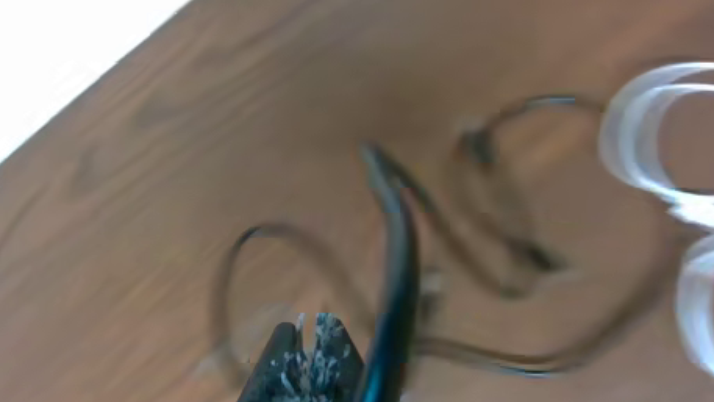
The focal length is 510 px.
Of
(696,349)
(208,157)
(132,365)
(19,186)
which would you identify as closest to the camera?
(696,349)

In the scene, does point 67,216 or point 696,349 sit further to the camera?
point 67,216

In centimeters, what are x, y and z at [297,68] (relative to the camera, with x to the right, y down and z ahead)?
(-5.3, -11.7, 44.2)

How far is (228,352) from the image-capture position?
37.4cm

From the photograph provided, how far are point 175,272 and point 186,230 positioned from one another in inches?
1.42

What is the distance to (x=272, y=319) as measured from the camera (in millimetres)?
376

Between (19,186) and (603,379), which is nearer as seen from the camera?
(603,379)

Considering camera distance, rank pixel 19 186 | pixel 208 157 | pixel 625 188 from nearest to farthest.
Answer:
1. pixel 625 188
2. pixel 208 157
3. pixel 19 186

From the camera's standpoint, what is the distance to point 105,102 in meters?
0.47

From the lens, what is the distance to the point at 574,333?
33.9cm

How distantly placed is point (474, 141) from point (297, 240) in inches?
6.00

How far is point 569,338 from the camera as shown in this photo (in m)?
0.34

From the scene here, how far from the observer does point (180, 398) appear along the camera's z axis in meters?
0.37

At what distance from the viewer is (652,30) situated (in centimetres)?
39.3

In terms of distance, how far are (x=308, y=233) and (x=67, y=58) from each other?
0.944 ft

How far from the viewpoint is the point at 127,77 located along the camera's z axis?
477mm

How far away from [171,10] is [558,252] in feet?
1.33

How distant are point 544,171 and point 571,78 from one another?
0.08m

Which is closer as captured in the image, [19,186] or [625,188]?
[625,188]

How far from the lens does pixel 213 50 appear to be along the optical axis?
466 mm

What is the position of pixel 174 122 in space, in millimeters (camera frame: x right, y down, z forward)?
(-169, -72, 449)

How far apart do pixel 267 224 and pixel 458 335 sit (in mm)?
163

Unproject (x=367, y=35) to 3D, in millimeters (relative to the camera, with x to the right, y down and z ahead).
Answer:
(8, -143, 439)
